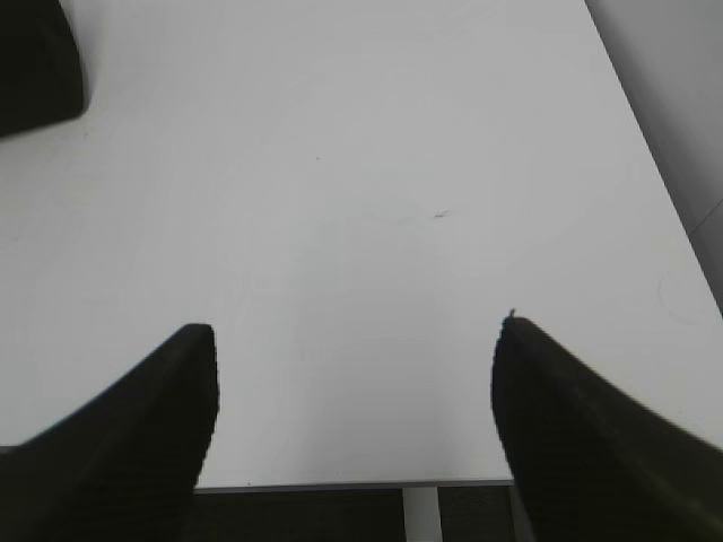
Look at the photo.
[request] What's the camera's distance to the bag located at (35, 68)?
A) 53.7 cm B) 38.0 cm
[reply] B
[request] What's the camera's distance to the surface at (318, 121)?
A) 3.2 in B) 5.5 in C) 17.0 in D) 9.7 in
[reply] C
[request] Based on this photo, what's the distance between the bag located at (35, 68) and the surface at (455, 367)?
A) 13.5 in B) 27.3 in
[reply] A
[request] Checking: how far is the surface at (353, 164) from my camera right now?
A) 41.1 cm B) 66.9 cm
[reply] A
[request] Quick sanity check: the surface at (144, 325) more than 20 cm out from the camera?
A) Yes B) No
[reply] A
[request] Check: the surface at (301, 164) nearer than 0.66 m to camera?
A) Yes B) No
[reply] A
